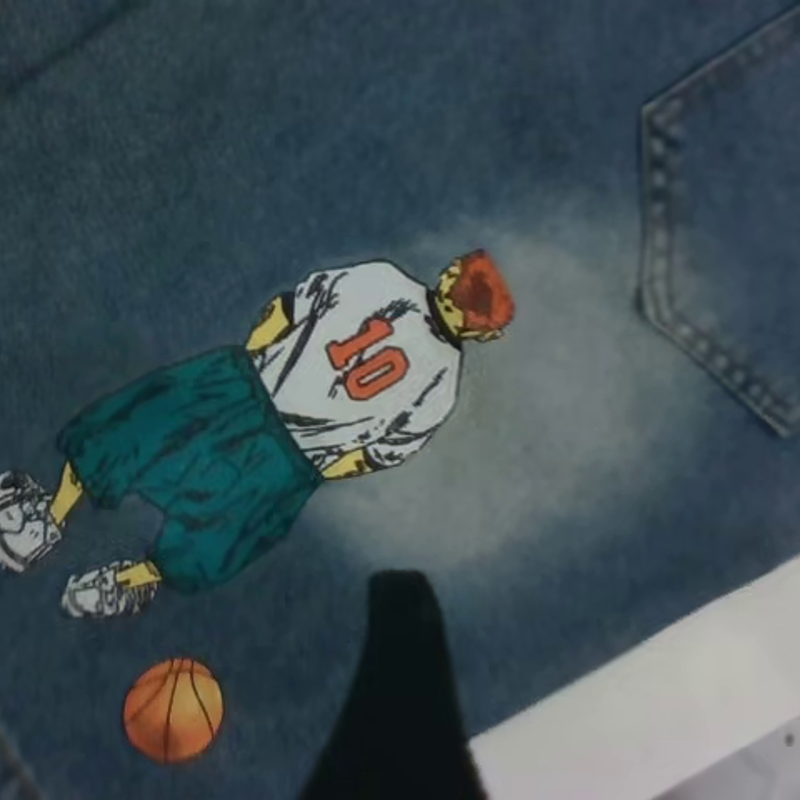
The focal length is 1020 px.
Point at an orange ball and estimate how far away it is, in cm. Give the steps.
Location: (172, 709)
Opposite edges: (174, 659), (174, 762)
Span in pixels = 762 − 659 = 103 px
Actual span ≈ 2.6 cm
Distance from the camera = focal length × actual span ÷ span in pixels = 1020 × 2.6 ÷ 103 = 25.7 cm
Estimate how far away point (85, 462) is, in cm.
26.2
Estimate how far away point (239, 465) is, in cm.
26.8
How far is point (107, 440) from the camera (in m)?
0.263
